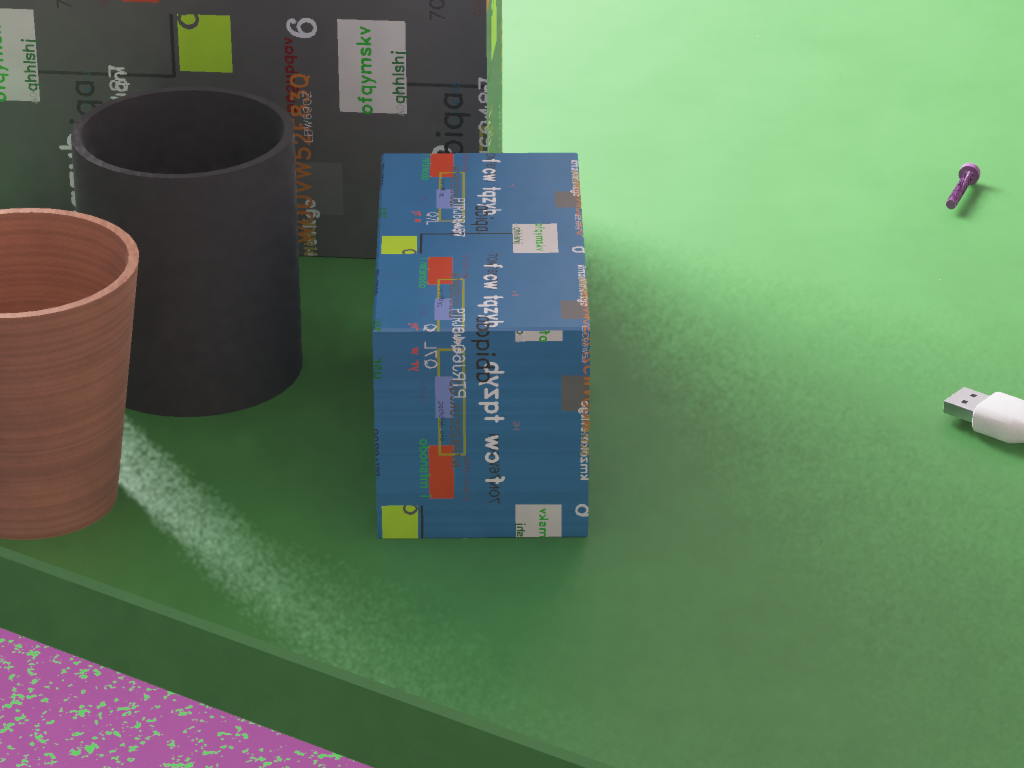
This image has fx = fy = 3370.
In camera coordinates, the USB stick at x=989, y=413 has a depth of 1060mm.
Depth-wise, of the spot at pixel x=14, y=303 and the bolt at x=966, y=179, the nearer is the spot at pixel x=14, y=303.
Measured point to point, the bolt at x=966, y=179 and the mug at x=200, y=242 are 315mm apart.
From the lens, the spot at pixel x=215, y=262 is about 1052mm away.
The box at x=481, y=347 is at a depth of 979mm.
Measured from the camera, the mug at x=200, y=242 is 1048mm away.
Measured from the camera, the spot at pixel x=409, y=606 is 977mm away.
